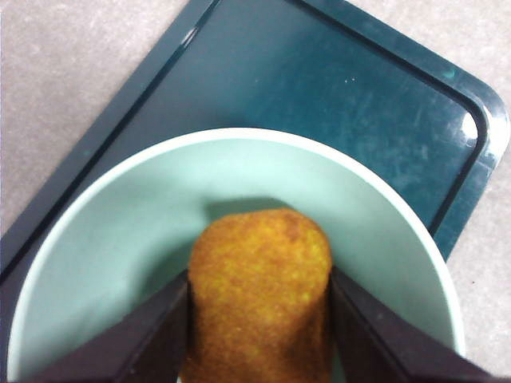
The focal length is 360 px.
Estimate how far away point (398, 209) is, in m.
0.105
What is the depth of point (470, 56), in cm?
18.4
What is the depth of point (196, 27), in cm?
18.0
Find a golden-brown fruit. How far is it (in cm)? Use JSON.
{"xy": [261, 263], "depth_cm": 10.6}
